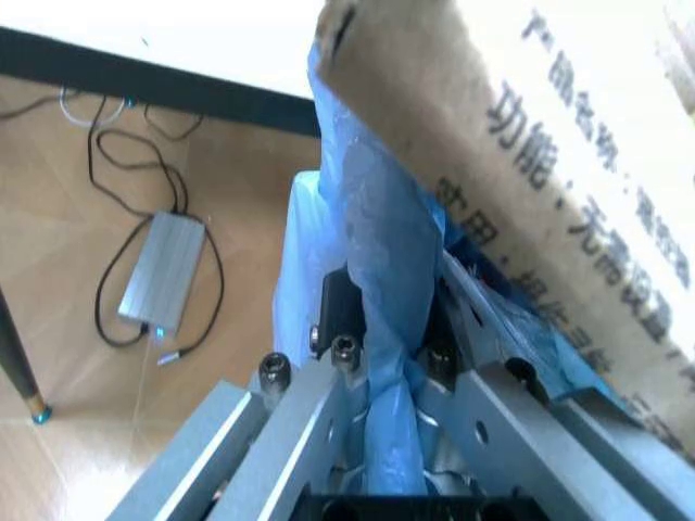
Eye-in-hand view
- point (x=115, y=67) depth: 23.8 centimeters
- point (x=32, y=355) depth: 79.5 centimeters
- point (x=269, y=83) depth: 25.1 centimeters
- point (x=178, y=123) depth: 116.1 centimeters
- point (x=112, y=127) depth: 108.8 centimeters
- point (x=29, y=254) depth: 87.8 centimeters
- distance camera to point (x=96, y=221): 95.8 centimeters
